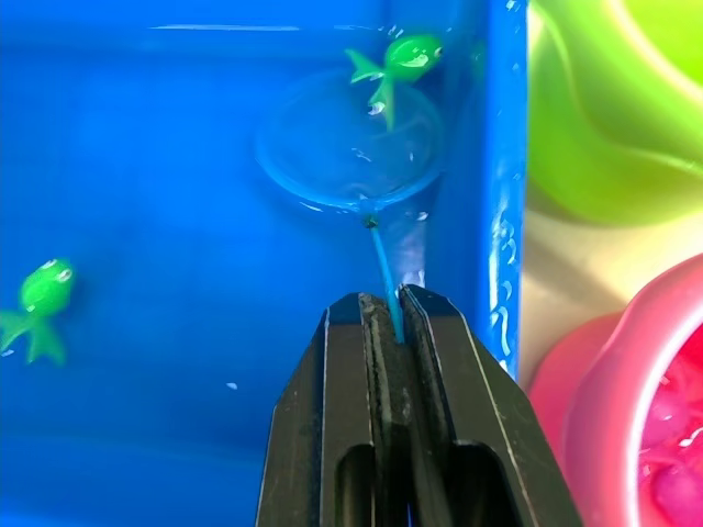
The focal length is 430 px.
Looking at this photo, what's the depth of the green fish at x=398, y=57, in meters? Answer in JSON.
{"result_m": 0.162}

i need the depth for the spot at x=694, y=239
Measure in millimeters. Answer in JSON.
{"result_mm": 181}

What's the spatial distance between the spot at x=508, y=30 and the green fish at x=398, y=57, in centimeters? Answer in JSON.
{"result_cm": 5.9}

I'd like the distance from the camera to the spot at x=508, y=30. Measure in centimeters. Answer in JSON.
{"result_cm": 11.0}

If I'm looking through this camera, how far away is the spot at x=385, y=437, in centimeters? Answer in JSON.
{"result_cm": 6.1}

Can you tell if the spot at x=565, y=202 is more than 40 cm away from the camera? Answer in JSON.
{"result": false}

